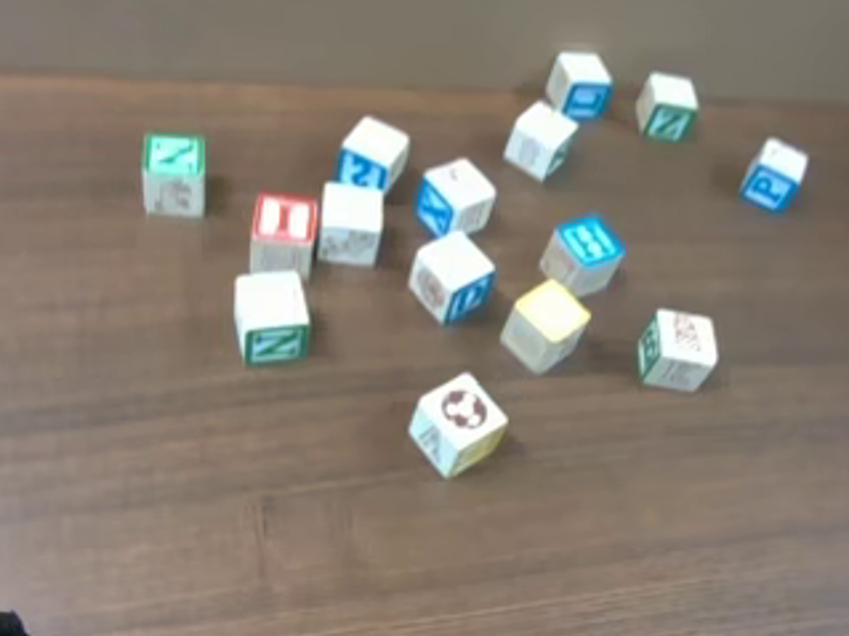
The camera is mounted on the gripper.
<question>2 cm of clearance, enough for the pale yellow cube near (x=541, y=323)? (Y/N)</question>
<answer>N</answer>
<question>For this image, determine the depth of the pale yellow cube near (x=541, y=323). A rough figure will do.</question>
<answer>17 in</answer>
